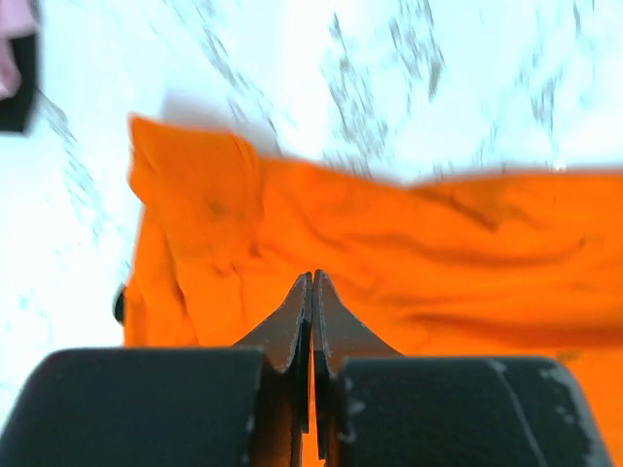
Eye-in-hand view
**Question:** Along the viewing direction, how far away is pixel 144,53? No need to be exact. Write numbers in words.
**Answer:** Nineteen centimetres

**Question:** Say how far pixel 20,265 is from pixel 234,328. No need to be exact. Write numbers in words.
**Answer:** Fourteen centimetres

**Question:** What depth would a depth sensor at the camera report for pixel 198,40? No need to be exact. Write numbers in words.
**Answer:** Nineteen centimetres

